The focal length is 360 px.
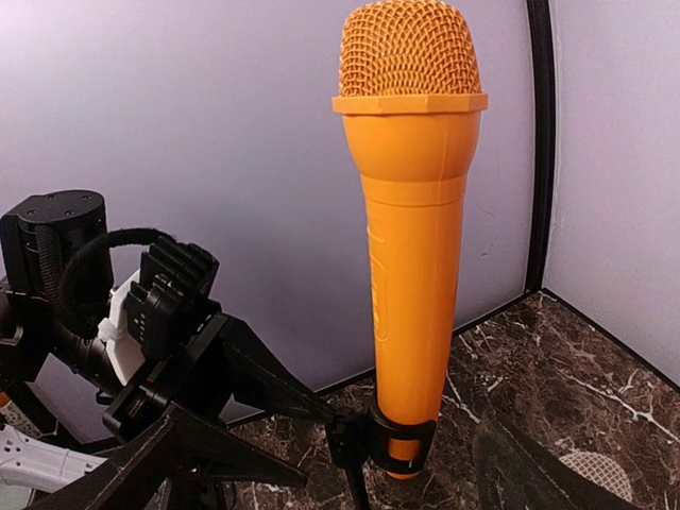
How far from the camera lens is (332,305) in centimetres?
57.5

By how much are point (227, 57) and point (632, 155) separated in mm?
603

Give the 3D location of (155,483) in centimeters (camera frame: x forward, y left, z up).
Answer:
(7.5, 4.6, -6.0)

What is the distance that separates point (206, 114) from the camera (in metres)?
0.399

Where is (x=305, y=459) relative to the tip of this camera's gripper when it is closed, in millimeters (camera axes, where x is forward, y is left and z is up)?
(383, 37, -246)

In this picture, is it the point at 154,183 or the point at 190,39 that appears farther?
the point at 154,183

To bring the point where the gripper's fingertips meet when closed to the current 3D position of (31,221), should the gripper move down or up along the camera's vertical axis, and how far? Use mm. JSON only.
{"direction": "up", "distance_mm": 71}

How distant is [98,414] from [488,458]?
2.188 feet

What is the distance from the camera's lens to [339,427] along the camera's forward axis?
0.181 m

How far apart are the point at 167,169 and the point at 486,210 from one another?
522 mm

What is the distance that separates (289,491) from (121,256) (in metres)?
0.392

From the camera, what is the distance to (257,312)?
21.06 inches

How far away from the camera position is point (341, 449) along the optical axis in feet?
0.602

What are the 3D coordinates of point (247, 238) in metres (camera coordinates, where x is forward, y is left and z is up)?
(0.482, 0.112, 0.024)

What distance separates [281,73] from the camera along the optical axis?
40.8 centimetres

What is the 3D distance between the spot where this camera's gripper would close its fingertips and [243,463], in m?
0.090

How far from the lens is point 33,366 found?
0.605 feet

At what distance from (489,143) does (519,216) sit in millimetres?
179

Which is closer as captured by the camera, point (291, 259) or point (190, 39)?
point (190, 39)

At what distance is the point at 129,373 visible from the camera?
162 millimetres

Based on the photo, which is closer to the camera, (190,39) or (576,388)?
(190,39)

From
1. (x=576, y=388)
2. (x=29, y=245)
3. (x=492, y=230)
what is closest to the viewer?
(x=29, y=245)

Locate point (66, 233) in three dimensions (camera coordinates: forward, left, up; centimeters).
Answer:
(16.2, 14.3, 1.2)

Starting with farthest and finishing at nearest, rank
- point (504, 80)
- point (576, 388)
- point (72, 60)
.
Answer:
point (504, 80), point (576, 388), point (72, 60)

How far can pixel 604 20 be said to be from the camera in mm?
366

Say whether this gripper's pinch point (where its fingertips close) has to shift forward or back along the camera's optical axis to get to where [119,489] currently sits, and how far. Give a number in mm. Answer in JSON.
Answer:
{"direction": "back", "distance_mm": 35}

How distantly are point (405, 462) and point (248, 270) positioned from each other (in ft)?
1.235
